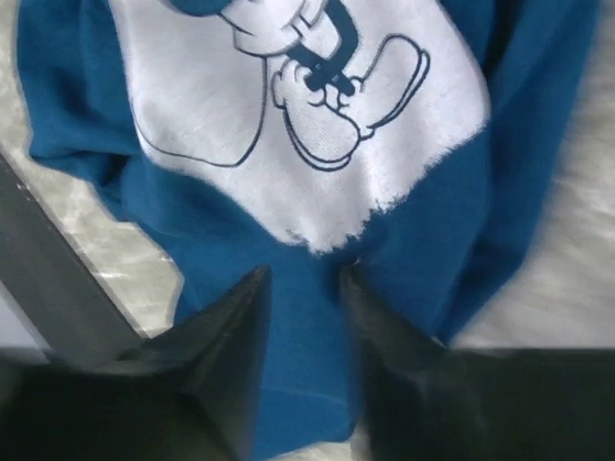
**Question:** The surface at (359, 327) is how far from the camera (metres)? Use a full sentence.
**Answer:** The surface at (359, 327) sits 0.093m from the camera.

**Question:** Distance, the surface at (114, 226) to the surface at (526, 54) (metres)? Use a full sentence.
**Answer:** From the surface at (114, 226) to the surface at (526, 54) it is 0.268m.

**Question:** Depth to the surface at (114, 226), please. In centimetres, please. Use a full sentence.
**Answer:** The surface at (114, 226) is at a depth of 30.0cm.

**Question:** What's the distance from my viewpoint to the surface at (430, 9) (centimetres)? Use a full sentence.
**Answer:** Seen from the camera, the surface at (430, 9) lies at a depth of 11.9cm.

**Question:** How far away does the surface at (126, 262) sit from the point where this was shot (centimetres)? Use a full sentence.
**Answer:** The z-distance from the camera to the surface at (126, 262) is 30.6cm.

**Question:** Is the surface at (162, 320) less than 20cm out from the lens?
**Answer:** no

